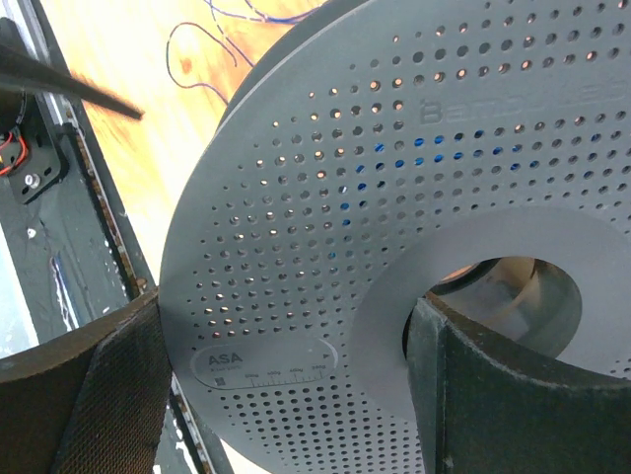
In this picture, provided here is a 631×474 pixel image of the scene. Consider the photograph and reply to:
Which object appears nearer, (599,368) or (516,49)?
(516,49)

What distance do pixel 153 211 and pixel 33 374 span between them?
31.9cm

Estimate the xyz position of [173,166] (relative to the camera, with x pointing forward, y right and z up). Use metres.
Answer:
(0.362, -0.122, 0.061)

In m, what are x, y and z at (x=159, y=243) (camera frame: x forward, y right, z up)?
(0.362, -0.134, -0.005)

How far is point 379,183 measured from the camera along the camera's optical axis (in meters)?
0.10

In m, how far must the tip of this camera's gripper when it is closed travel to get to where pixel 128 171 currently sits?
0.29

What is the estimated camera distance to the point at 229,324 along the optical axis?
12.0 cm

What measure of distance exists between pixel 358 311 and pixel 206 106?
287mm

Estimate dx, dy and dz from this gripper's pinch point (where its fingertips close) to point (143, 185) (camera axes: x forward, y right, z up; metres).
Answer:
(0.224, -0.145, 0.065)

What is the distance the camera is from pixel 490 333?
0.10 m

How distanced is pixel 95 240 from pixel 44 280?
2.88 inches

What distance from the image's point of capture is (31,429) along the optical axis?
0.211 ft

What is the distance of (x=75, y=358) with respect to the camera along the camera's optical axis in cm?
7.8

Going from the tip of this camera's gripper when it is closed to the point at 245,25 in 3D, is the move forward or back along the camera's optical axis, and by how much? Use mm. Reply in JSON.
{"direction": "forward", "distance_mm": 194}

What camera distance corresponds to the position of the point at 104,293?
380 millimetres

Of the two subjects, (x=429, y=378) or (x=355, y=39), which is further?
(x=429, y=378)

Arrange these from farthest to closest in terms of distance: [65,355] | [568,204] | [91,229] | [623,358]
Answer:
[91,229] → [623,358] → [568,204] → [65,355]

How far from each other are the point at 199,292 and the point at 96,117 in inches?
14.20

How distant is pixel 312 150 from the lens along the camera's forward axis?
0.315ft

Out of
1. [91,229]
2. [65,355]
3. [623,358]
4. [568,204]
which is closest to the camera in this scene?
[65,355]

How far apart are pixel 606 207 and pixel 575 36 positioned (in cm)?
4.3

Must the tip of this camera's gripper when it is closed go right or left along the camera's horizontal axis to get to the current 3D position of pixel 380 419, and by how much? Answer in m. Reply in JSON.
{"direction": "right", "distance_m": 0.029}

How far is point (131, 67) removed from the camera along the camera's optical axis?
386mm

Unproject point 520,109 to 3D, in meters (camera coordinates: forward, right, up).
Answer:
(0.092, 0.045, 0.028)

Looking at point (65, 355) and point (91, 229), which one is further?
point (91, 229)

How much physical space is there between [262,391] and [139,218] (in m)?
0.28

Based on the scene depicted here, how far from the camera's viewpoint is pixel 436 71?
8.8 cm
